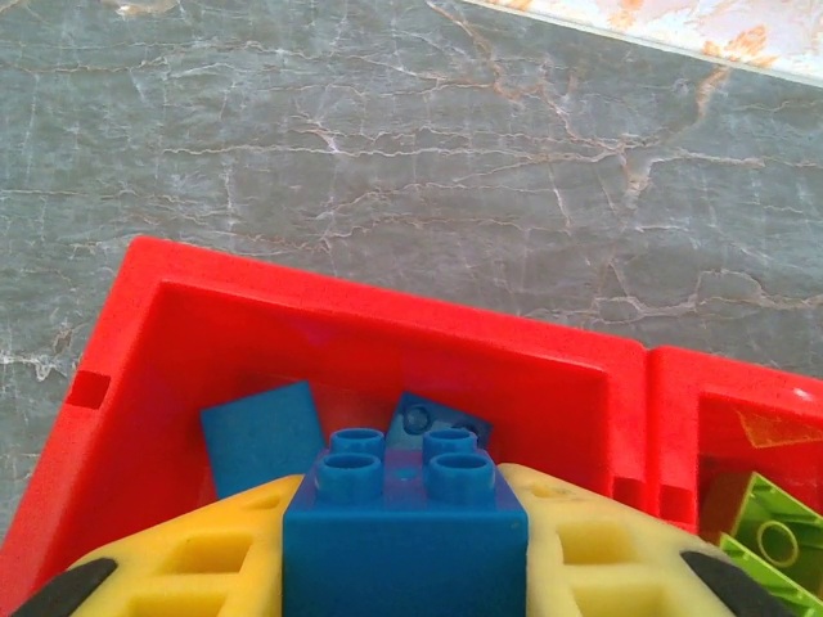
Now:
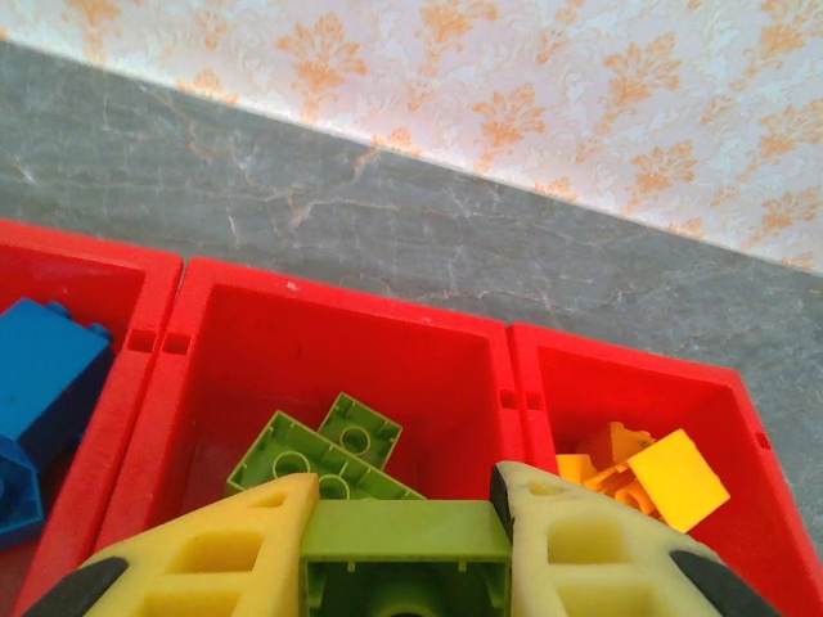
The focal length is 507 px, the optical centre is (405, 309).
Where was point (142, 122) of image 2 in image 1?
[437, 56]
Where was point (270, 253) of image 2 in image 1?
[609, 241]
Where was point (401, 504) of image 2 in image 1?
moved
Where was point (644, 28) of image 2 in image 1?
out of view
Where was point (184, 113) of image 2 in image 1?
[482, 37]
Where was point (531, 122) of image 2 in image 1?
out of view
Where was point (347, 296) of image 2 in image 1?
out of view
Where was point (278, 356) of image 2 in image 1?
[706, 443]
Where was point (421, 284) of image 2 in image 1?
[802, 282]
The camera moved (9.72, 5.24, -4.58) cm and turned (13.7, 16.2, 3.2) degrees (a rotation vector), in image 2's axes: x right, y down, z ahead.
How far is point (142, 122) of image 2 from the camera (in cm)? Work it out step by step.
In image 1: (437, 56)
Lens distortion: small
With the camera's turn undone = (437, 56) rotated by (-13.7, -16.2, -3.2) degrees = (284, 193)
Parallax in x = 284 - 142 = 142 px
Pixels from centre = 284 - 405 = -121 px
Depth = (focal length · move right - pixels from centre · move ahead) / parallax = (507 · 9.72 - (-121) · (-4.58)) / 142 = (4928.04 - 554.18) / 142 = 4373.86 / 142 = 30.8 cm
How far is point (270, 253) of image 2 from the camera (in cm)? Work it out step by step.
In image 1: (609, 241)
Lens distortion: small
With the camera's turn undone = (609, 241) rotated by (-13.7, -16.2, -3.2) degrees = (454, 357)
Parallax in x = 454 - 270 = 184 px
Pixels from centre = 454 - 405 = 49 px
Depth = (focal length · move right - pixels from centre · move ahead) / parallax = (507 · 9.72 - 49 · (-4.58)) / 184 = (4928.04 - (-224.42)) / 184 = 5152.46 / 184 = 28.0 cm
